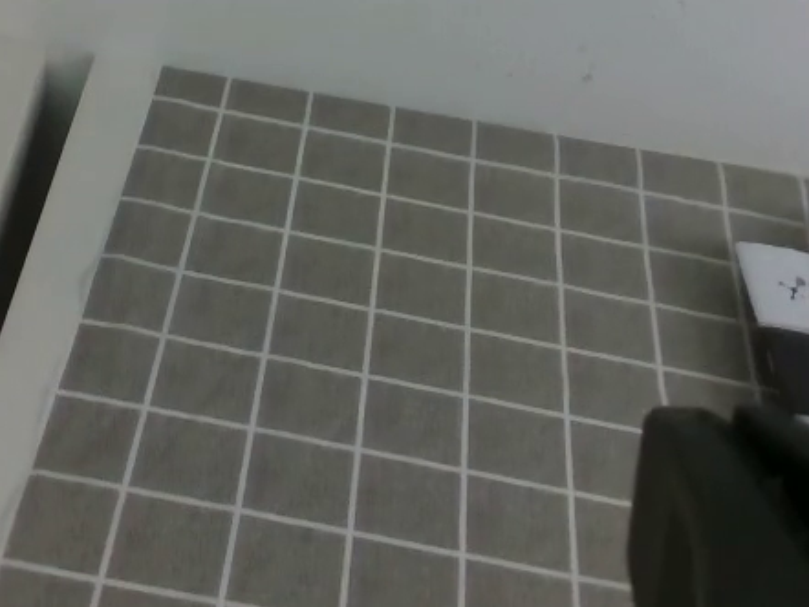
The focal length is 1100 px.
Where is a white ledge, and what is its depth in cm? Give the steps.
Pixel: (63, 302)
Edges: (2, 334), (68, 356)
Size in pixels = sqrt((68 - 2)^2 + (356 - 334)^2) = 70 px
True size ≈ 3.5 cm
Distance from the camera = focal length * true size / size in pixels = 1100 * 3.5 / 70 = 55.0 cm
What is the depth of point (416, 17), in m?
0.630
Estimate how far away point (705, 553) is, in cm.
8.4
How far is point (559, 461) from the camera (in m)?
0.539
